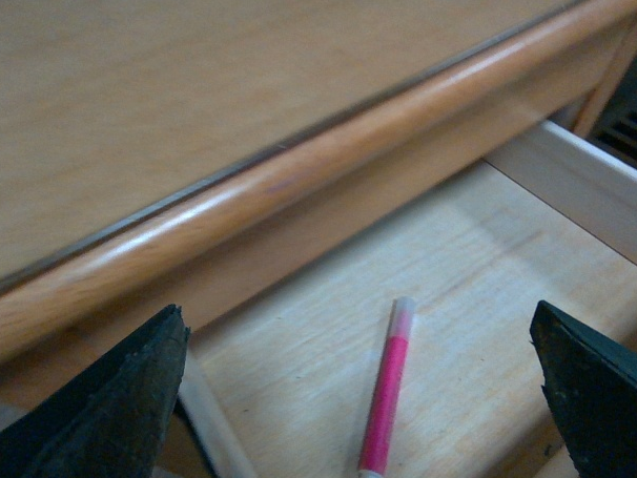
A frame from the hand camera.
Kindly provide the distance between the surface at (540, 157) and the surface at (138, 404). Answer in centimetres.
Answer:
Somewhere around 38.7cm.
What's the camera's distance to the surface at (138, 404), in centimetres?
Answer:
That's 7.9cm.
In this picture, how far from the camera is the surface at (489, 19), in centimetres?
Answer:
Close to 21.9cm.
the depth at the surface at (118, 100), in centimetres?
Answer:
The camera is 19.1cm from the surface at (118, 100).
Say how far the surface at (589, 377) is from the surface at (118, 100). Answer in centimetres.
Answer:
Around 20.3cm, point to point.
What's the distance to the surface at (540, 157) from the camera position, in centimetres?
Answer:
Depth: 37.2cm.
